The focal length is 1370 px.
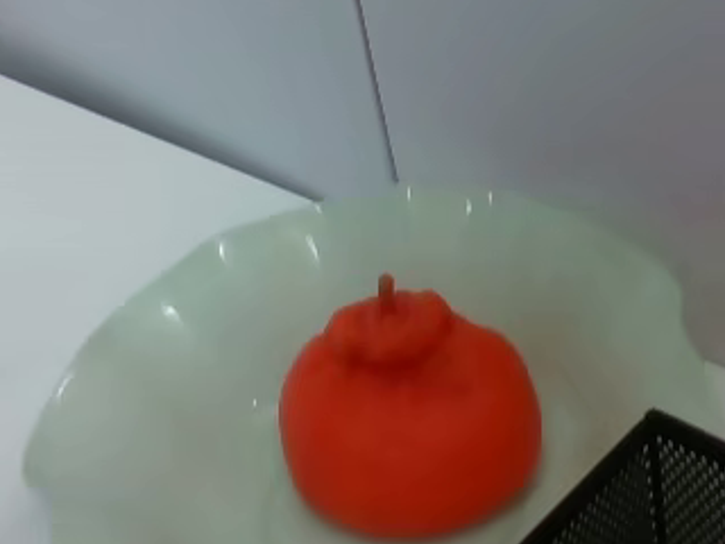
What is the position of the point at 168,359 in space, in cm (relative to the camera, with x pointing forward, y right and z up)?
(48.8, -6.8, -3.1)

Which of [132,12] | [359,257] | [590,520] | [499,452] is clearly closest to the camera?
[590,520]

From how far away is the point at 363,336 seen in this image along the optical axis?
0.439 m

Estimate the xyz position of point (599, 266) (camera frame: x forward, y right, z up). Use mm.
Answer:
(477, 83, 2)

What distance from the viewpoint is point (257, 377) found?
1.657 feet

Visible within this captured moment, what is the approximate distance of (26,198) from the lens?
67.0 cm

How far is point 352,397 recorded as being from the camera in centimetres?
44.3

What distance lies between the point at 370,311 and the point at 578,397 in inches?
3.42

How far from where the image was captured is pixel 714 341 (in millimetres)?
486

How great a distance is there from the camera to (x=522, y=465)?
445 millimetres

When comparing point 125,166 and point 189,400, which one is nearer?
point 189,400

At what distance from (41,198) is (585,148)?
0.994ft

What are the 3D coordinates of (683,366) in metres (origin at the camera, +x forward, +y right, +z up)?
(0.434, 0.102, -0.030)

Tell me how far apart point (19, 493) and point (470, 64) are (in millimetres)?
227

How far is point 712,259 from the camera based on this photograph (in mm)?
459

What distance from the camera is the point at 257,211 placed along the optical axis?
625 mm

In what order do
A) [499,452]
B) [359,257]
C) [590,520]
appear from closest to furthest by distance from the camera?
[590,520] → [499,452] → [359,257]

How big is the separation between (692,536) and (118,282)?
32.5 cm

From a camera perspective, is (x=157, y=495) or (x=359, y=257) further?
(x=359, y=257)

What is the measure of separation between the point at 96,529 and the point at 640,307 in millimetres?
191

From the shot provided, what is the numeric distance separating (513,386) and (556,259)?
65 millimetres

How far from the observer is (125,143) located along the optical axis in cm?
69.3

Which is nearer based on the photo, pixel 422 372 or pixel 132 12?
pixel 422 372
